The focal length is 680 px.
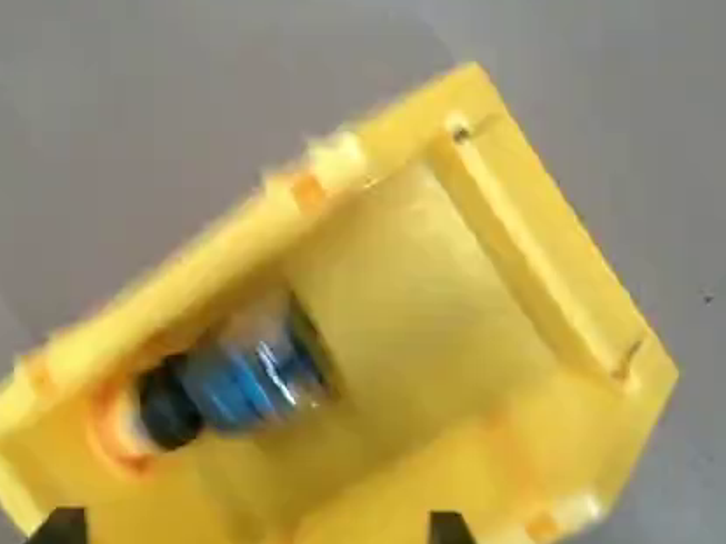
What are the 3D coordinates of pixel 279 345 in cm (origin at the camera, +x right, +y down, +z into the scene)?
(-2.6, 2.2, 20.3)

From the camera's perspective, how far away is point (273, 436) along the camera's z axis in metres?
0.239

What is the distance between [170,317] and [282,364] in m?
0.053

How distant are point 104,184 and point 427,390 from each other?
0.449 feet

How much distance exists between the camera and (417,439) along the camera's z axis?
235 millimetres

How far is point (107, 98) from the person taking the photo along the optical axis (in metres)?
0.236

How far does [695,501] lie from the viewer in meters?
0.246

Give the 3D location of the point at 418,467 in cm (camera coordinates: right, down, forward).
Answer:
(1.8, 6.5, 22.3)

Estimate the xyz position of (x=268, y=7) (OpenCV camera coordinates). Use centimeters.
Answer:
(-3.2, -8.8, 23.0)

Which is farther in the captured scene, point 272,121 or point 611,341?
point 272,121

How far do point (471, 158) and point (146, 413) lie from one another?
0.128m

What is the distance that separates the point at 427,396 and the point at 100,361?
0.376 feet

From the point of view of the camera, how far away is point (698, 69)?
0.742 ft

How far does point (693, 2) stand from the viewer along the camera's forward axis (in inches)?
8.81

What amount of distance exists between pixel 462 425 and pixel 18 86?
198 millimetres

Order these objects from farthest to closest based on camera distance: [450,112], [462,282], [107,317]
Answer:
[462,282] > [450,112] > [107,317]

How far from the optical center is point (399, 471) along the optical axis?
9.04 inches

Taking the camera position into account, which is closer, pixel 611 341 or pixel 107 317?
pixel 107 317

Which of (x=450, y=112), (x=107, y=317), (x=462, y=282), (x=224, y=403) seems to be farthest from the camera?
(x=462, y=282)

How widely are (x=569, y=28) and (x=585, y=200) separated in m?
0.055

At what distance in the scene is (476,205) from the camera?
20.6 centimetres

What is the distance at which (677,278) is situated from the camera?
0.235 meters
